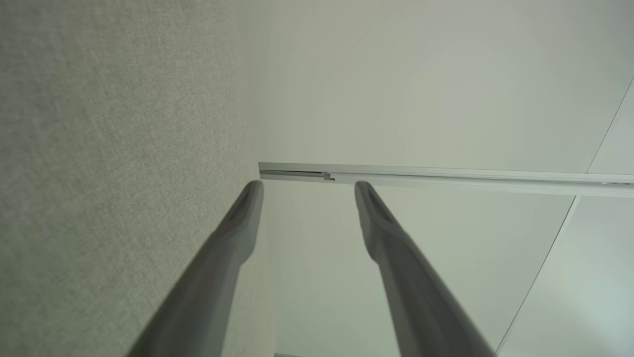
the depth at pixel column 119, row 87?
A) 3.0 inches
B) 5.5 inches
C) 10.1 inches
B) 5.5 inches
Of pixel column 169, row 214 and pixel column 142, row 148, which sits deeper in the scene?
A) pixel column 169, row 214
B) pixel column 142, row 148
A) pixel column 169, row 214
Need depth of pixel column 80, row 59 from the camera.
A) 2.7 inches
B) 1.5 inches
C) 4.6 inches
C) 4.6 inches
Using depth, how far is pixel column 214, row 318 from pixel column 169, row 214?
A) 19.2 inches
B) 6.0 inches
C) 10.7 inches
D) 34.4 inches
B) 6.0 inches
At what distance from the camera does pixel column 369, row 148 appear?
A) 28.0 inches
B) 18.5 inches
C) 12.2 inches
A) 28.0 inches
